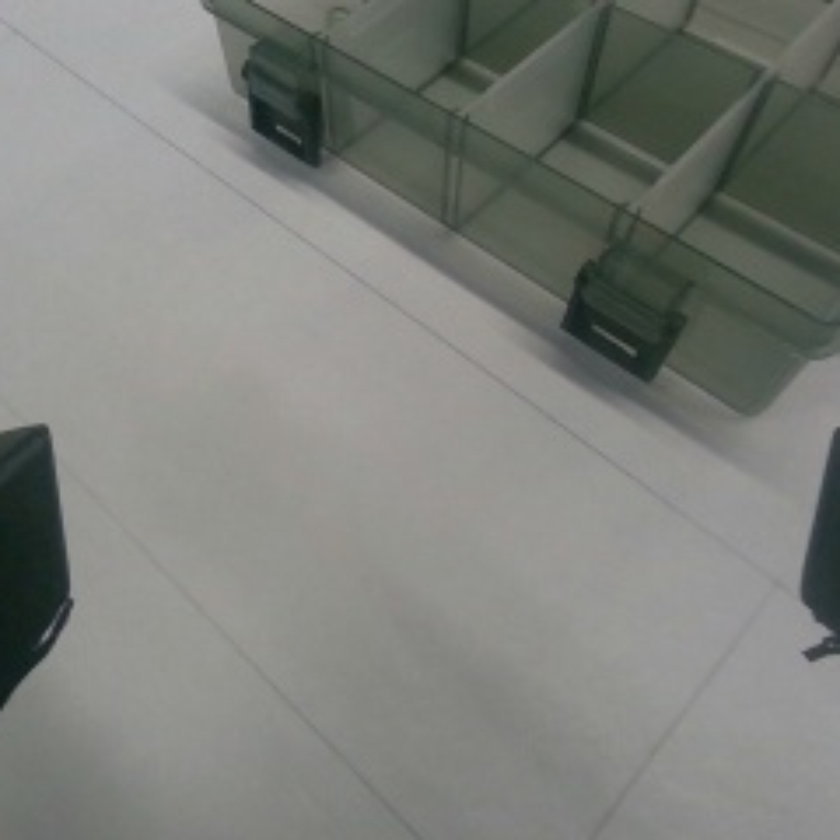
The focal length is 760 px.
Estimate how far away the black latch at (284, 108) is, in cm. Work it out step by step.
Physical span ≈ 2.9 cm
Edges: (275, 48), (292, 152)
Span in pixels = √((292 - 275)² + (152 - 48)²) = 105 px
Distance from the camera = focal length · physical span / span in pixels = 760 · 2.9 / 105 = 21.0 cm
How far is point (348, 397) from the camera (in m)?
0.198
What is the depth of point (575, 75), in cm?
21.8
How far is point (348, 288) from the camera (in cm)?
21.5
